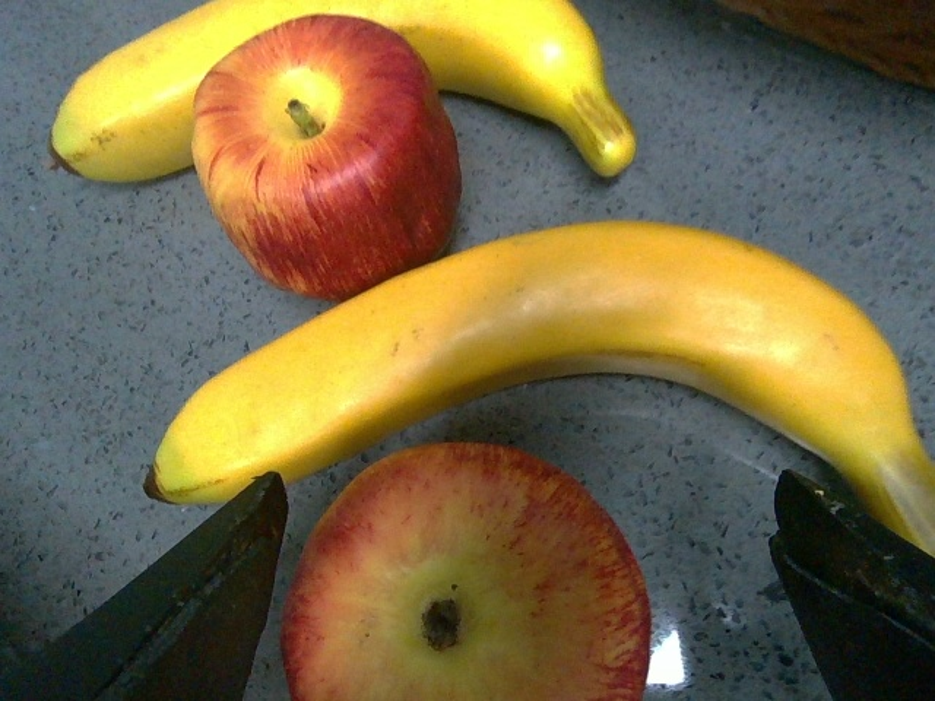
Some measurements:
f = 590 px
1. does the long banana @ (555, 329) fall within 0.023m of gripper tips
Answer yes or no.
no
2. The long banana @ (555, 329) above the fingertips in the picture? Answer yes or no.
yes
